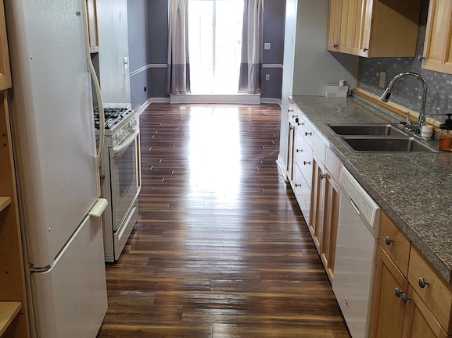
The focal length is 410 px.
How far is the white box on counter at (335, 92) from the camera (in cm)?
399.8
